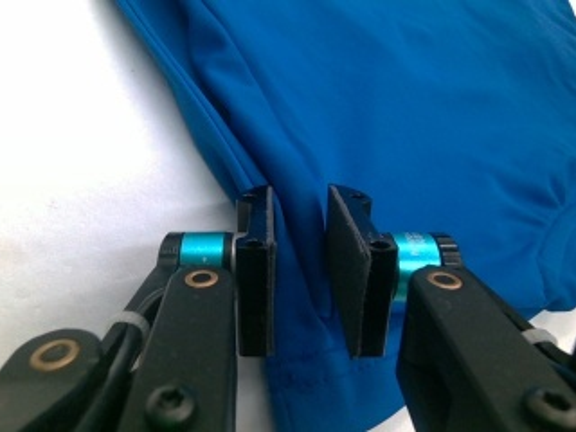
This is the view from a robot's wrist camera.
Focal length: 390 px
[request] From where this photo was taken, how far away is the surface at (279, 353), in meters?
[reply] 0.095 m
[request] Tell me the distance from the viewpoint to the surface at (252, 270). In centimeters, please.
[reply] 7.7 cm
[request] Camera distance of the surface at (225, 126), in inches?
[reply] 4.3 in
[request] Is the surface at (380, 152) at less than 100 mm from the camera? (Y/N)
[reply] N
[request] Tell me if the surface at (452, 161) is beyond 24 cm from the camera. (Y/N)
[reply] N
